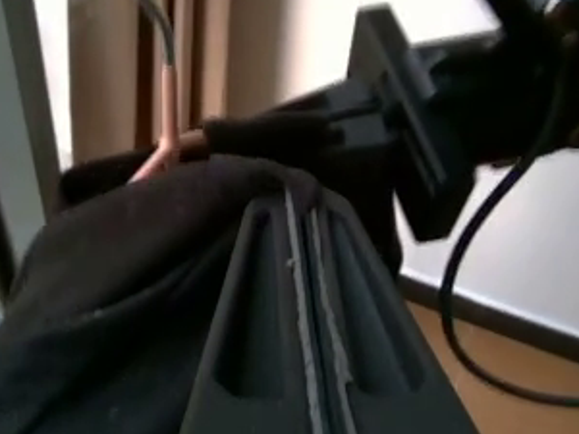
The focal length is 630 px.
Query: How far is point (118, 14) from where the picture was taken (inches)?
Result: around 41.3 inches
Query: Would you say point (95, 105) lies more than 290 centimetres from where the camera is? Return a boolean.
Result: false
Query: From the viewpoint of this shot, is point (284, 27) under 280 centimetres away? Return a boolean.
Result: true
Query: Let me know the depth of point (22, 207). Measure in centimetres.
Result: around 115.9 centimetres
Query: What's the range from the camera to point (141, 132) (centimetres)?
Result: around 126.8 centimetres
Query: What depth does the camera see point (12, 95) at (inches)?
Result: around 39.4 inches
